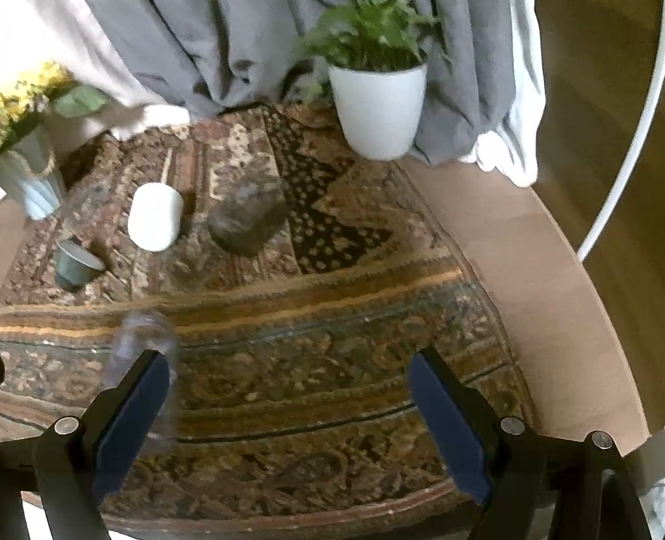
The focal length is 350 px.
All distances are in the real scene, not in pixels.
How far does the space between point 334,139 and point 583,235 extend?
0.404 metres

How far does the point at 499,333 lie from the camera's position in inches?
12.86

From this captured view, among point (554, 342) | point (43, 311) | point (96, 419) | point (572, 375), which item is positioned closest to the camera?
point (96, 419)

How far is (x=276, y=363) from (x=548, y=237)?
0.378m

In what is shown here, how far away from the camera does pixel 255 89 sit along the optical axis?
520 millimetres

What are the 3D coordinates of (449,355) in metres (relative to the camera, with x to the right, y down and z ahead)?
(0.113, 0.081, 0.316)

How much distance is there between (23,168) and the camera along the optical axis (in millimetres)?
389

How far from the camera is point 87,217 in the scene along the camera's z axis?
1.538 feet

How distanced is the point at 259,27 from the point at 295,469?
0.535m

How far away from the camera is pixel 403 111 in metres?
0.442

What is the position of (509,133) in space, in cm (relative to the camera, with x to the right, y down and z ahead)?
(28.7, -20.9, 47.7)

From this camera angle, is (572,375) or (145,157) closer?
(572,375)

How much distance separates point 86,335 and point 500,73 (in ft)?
2.029

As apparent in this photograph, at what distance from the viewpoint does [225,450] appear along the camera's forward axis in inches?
10.41

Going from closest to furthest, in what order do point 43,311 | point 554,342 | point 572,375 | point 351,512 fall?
1. point 351,512
2. point 572,375
3. point 554,342
4. point 43,311

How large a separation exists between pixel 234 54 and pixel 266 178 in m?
0.208

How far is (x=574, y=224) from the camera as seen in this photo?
0.389 m

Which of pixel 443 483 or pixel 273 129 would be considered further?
pixel 273 129

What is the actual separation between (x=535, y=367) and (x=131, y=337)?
0.382 m

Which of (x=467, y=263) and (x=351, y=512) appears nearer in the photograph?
(x=351, y=512)

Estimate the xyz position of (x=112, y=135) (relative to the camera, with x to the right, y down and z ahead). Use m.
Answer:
(-0.437, -0.273, 0.567)

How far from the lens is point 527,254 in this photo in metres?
0.391

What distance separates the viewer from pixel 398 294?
0.362m
